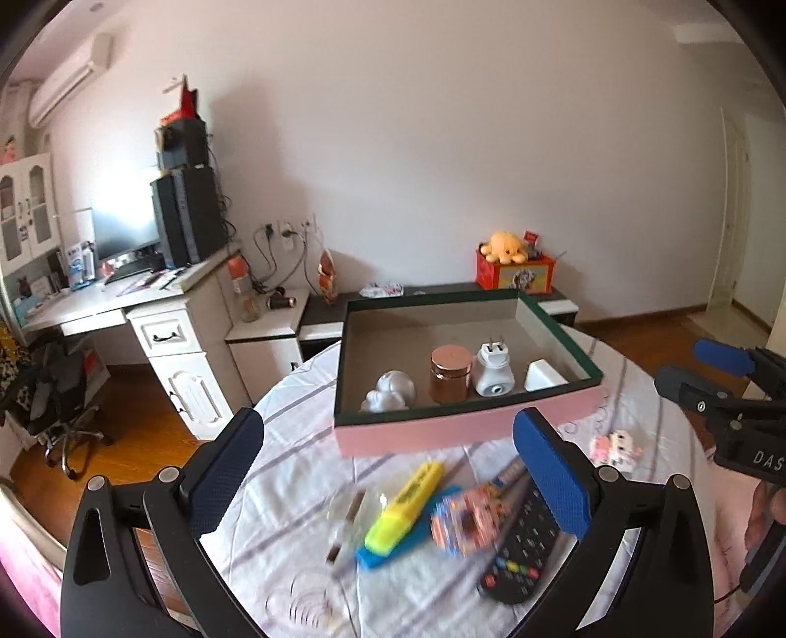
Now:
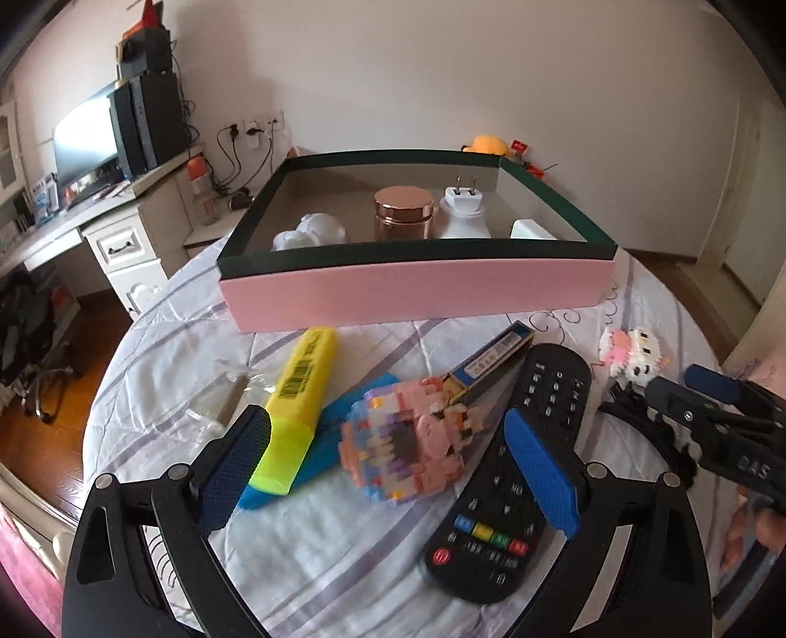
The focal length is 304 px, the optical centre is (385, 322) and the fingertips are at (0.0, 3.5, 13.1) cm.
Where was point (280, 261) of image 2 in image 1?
[376, 417]
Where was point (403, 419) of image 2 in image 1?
[468, 511]
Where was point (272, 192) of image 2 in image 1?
[345, 335]
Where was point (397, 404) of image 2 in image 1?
[465, 504]
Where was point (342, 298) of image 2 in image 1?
[416, 436]
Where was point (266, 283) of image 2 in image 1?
[365, 431]
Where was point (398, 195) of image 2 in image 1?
[448, 356]
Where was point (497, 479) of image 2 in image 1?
[518, 537]
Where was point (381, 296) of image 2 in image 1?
[443, 434]
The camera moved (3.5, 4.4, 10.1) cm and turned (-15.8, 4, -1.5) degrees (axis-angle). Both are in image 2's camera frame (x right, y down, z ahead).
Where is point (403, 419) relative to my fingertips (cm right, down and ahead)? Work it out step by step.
Same point in image 1: (468, 511)
Lens distortion: too large to triangulate
Depth by eye ≈ 11.4 cm
Right of the camera ≈ 0.7 cm
Down from the camera ≈ 3.8 cm
From the fingertips = (right, down, depth) - fingertips = (0.7, 3.8, 11.4) - (0.0, 3.5, 13.1) = (0.7, 0.3, -1.7) cm
Between the fingers? yes
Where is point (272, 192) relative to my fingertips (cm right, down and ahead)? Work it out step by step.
Same point in image 1: (345, 335)
Lens distortion: too large to triangulate
Depth by eye ≈ 25.9 cm
Right of the camera ≈ -10.9 cm
Down from the camera ≈ -12.6 cm
From the fingertips = (right, down, depth) - fingertips = (-10.9, -12.6, 25.9) - (0.0, 3.5, 13.1) = (-10.9, -16.1, 12.8) cm
Between the fingers? no
